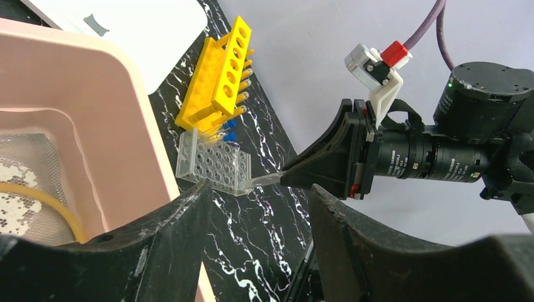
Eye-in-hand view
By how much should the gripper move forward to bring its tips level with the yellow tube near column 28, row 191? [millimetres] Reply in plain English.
The remaining forward travel before the fingers are even with the yellow tube near column 28, row 191 is 47 mm.
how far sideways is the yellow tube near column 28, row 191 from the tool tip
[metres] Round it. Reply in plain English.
Measured sideways from the fingers, the position of the yellow tube near column 28, row 191 is 0.21 m to the left.
